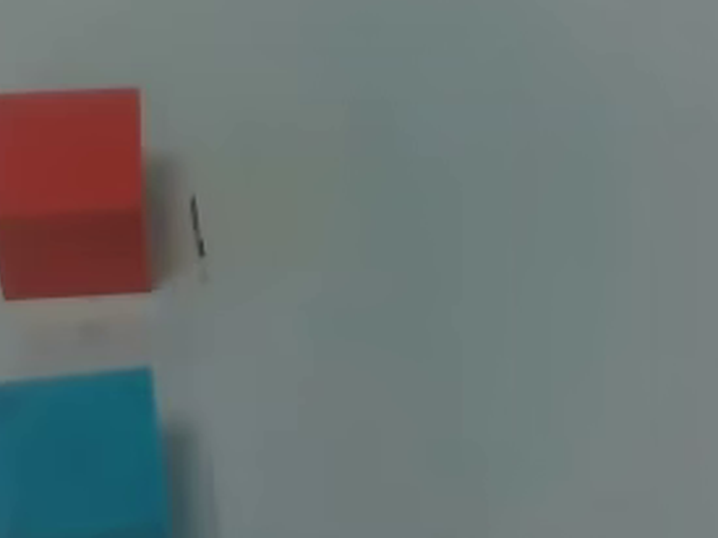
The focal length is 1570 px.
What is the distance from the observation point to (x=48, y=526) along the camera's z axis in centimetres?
33.9

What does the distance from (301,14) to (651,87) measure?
108 mm

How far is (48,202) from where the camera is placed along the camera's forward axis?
0.386 meters

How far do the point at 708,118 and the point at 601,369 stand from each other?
3.81 inches

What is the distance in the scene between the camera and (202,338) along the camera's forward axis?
41.1 centimetres

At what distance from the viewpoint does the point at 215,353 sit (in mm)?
408

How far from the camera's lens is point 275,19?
0.483 meters

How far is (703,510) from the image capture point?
0.386 m

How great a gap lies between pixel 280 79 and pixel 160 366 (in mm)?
107

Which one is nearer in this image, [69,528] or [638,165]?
[69,528]

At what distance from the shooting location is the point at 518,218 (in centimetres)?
43.9

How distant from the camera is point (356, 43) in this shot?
478 millimetres

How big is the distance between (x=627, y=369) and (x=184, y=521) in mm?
121

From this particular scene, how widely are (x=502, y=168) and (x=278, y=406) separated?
4.03 inches

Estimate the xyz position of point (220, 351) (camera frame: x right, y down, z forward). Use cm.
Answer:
(-3.6, 2.1, 40.9)

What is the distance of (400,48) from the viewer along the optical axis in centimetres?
47.7

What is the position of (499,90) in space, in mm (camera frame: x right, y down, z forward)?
(42, -53, 468)

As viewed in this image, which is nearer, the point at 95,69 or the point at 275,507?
the point at 275,507

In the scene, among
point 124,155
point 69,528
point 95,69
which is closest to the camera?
point 69,528

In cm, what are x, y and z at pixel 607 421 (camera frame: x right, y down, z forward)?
(6.2, 3.8, 40.0)

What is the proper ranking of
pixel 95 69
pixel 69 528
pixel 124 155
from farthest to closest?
pixel 95 69 > pixel 124 155 > pixel 69 528

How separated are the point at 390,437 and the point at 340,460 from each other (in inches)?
0.56

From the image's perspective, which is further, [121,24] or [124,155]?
[121,24]
